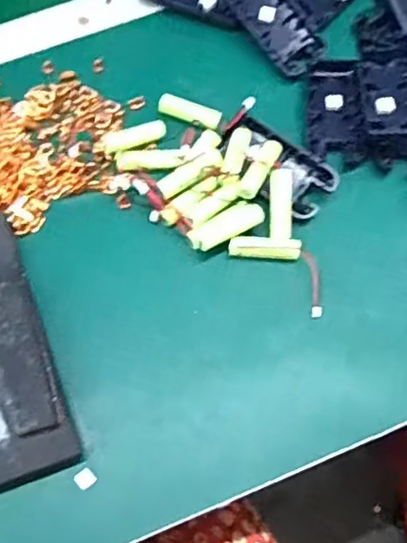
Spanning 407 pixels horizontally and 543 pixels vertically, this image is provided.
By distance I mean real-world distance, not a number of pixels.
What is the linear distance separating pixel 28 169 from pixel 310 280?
0.231 m

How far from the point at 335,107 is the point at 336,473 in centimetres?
75.9

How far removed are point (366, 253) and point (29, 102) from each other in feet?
0.960

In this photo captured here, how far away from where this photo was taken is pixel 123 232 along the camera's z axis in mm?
435

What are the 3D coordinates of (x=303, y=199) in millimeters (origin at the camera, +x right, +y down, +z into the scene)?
(74, -52, 445)

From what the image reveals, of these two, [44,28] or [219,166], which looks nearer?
[219,166]

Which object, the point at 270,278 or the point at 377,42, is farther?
the point at 377,42

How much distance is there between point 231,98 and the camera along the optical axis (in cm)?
48.8

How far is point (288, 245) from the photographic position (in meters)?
0.425

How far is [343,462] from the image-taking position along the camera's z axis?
1047mm

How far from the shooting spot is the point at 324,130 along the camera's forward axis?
0.476 metres

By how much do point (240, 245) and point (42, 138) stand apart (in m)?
0.183

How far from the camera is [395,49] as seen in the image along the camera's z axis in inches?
18.95

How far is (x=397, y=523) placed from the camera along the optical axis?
3.306 ft

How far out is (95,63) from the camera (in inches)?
19.53

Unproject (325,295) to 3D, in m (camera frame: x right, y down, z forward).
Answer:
(0.087, 0.018, 0.422)

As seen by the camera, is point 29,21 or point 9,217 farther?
point 29,21

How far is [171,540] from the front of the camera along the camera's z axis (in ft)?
1.615

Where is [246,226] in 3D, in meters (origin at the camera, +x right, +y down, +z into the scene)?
(0.030, -0.032, 0.431)

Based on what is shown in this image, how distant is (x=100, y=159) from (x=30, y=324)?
0.152m

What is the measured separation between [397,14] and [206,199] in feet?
0.780
